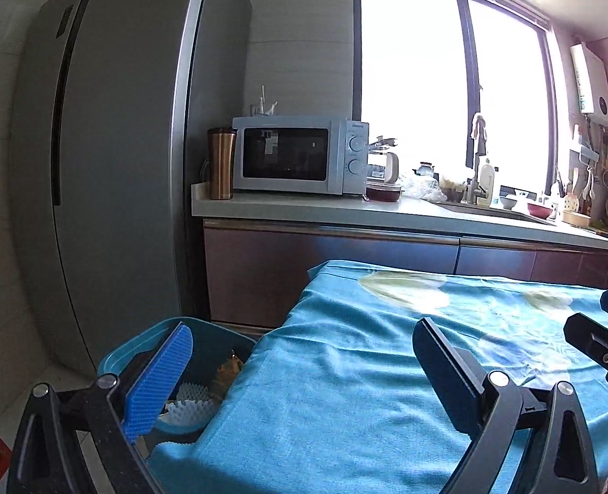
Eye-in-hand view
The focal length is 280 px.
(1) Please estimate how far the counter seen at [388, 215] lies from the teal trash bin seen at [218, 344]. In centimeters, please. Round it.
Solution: Estimated: 52 cm.
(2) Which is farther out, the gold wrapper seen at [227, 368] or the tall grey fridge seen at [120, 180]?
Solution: The tall grey fridge, I'd say.
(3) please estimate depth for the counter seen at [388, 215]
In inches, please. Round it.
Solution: It's 27 in away.
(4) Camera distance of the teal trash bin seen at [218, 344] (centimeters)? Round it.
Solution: Roughly 39 cm from the viewpoint.
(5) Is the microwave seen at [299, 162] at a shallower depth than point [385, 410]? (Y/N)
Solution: N.
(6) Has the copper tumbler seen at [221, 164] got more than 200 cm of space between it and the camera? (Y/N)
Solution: N.
